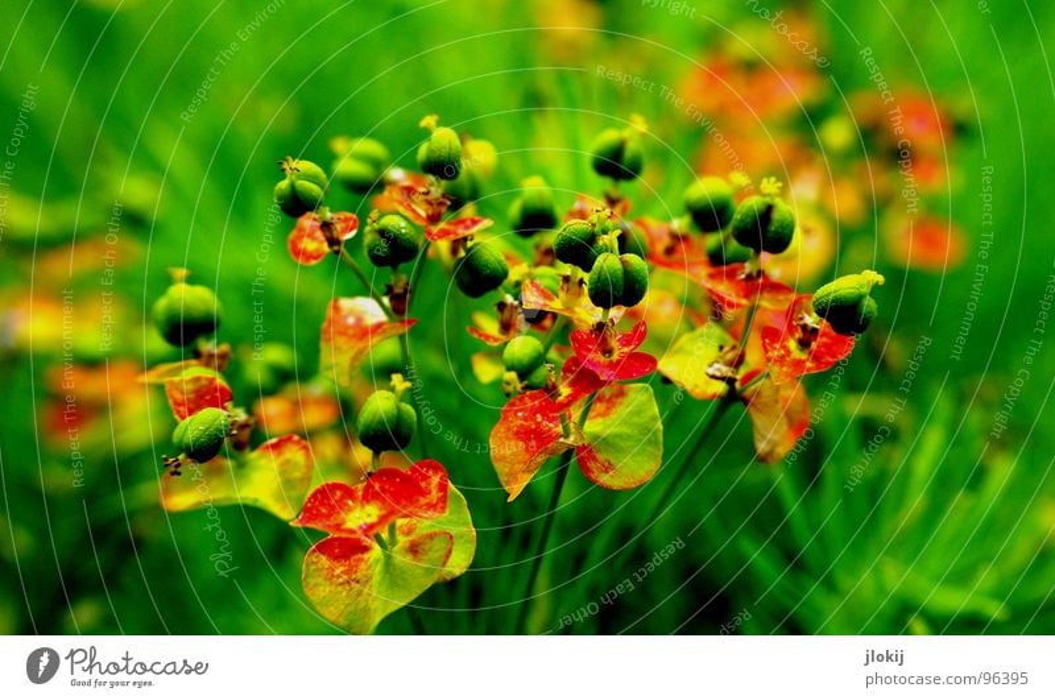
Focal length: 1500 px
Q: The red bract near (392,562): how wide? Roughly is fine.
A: ~1cm
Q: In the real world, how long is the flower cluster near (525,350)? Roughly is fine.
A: ~5cm
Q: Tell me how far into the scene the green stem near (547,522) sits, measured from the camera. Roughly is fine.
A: ~10cm
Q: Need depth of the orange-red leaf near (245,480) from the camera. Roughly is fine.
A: ~10cm
